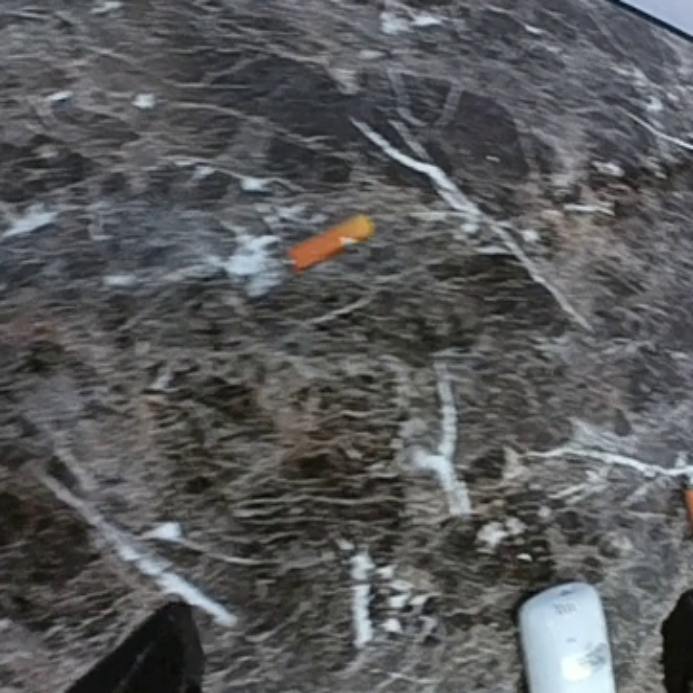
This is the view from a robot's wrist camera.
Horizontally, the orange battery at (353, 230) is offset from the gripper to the left.
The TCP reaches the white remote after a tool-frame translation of 6.2 centimeters right, 16.5 centimeters down and 10.9 centimeters forward.
